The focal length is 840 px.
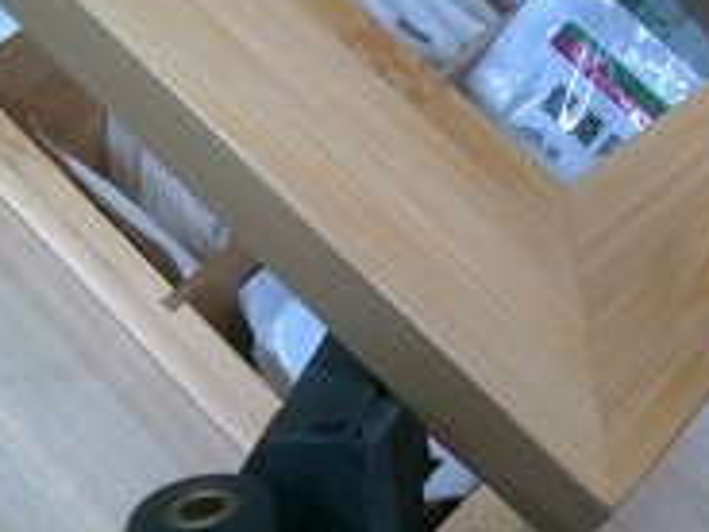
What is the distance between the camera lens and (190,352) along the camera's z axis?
0.553 ft

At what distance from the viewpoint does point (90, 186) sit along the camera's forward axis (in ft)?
0.620

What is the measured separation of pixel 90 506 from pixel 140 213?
88 millimetres

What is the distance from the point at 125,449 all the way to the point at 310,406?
17.4 centimetres

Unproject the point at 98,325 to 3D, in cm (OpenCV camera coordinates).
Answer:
(-6.9, 1.7, 25.2)

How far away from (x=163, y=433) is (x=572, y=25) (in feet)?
0.495

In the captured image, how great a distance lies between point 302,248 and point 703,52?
158 millimetres

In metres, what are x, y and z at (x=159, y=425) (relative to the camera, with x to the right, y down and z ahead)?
(-0.051, 0.044, 0.240)

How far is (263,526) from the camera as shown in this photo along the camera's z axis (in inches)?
2.59

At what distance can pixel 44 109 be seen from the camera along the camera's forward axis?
0.684 ft

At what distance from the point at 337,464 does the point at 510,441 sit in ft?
0.051

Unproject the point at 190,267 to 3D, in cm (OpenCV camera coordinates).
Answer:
(-3.3, 0.1, 18.5)

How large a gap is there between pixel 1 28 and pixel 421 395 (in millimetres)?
176

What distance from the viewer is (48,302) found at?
255 mm

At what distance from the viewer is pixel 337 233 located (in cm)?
8.0

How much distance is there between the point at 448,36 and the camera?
193mm

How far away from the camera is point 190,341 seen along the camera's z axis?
169 millimetres

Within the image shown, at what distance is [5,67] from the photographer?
0.199m
